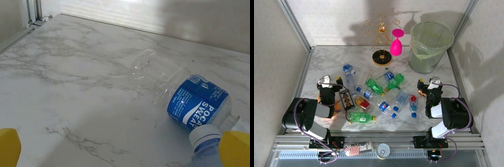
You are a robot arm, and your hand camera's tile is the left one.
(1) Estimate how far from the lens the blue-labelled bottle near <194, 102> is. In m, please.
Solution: 0.218 m
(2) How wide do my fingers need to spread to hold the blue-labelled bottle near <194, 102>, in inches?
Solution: 2.3 in
